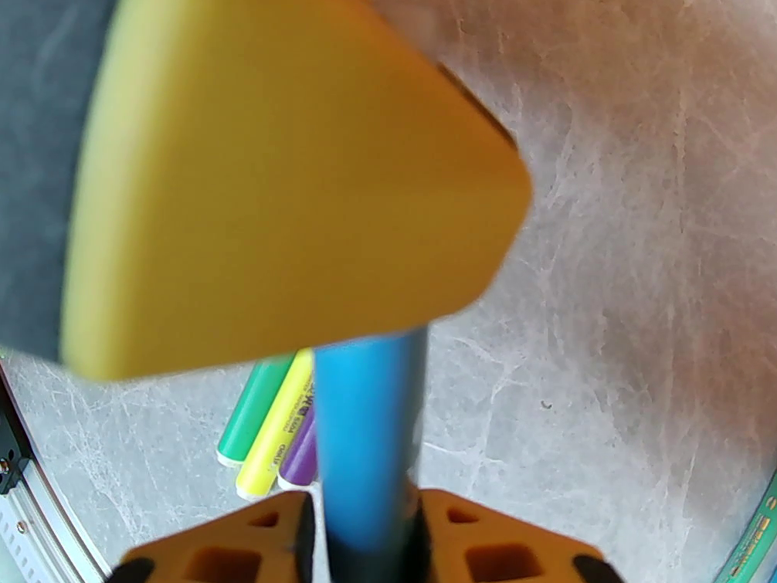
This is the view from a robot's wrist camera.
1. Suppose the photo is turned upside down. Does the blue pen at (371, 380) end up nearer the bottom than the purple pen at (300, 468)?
yes
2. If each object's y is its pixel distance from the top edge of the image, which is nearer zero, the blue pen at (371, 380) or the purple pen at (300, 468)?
the blue pen
